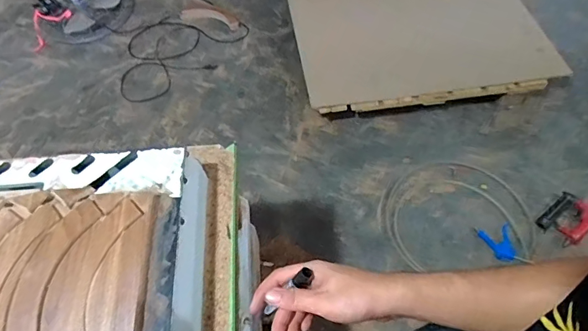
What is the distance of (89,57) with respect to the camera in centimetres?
218.7

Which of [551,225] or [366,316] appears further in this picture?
[551,225]

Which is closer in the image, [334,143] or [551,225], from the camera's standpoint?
[551,225]

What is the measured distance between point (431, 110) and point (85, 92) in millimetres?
1588

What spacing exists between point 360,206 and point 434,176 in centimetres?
32.8

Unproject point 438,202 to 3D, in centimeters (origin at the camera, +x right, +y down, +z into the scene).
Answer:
(55.3, 14.1, 165.2)

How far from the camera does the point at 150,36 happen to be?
7.155 ft

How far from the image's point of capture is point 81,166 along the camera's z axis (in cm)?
80.0

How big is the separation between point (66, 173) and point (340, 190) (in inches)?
43.78

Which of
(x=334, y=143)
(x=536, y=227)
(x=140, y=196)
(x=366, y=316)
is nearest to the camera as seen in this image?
(x=366, y=316)

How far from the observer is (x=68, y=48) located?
218.1cm

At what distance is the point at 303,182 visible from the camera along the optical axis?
1.75 m

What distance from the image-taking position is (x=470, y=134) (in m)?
1.78

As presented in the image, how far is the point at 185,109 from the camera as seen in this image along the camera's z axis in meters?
1.99

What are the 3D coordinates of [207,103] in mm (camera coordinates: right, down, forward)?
(-390, -278, 1936)

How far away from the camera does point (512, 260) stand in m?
1.56

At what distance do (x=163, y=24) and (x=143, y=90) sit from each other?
17.13 inches

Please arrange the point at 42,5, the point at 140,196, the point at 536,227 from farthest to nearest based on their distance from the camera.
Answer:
the point at 42,5 > the point at 536,227 > the point at 140,196

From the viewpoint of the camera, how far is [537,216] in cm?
162.0

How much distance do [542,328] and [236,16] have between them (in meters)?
2.18

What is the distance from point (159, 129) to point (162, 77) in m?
0.30

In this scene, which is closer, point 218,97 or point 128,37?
point 218,97

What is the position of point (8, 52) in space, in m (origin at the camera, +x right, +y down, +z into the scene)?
(-1.454, -0.577, 2.194)
